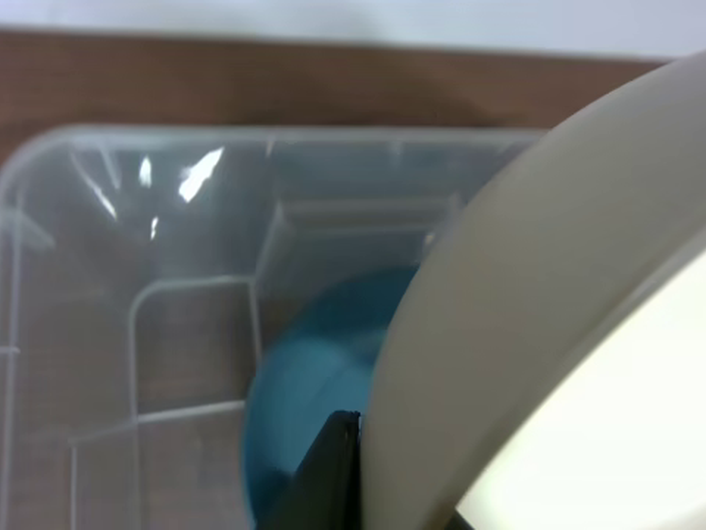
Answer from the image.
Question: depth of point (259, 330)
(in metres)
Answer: 0.284 metres

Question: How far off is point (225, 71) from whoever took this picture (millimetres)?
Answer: 343 millimetres

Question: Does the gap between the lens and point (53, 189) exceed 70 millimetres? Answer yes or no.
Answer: yes

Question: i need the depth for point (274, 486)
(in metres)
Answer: 0.204 metres

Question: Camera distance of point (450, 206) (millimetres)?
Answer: 231 millimetres

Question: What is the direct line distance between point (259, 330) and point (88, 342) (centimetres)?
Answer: 10.0 centimetres

